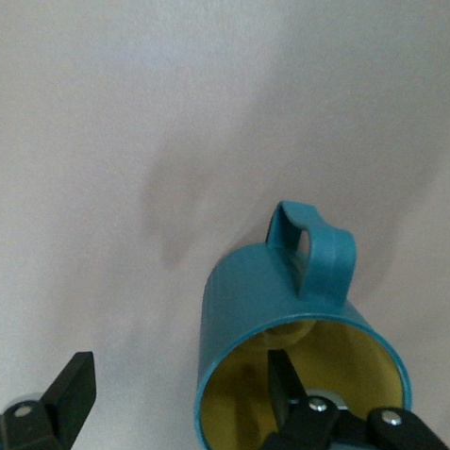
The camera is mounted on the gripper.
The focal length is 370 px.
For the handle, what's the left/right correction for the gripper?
5.2 centimetres to the right
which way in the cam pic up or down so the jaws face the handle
Up
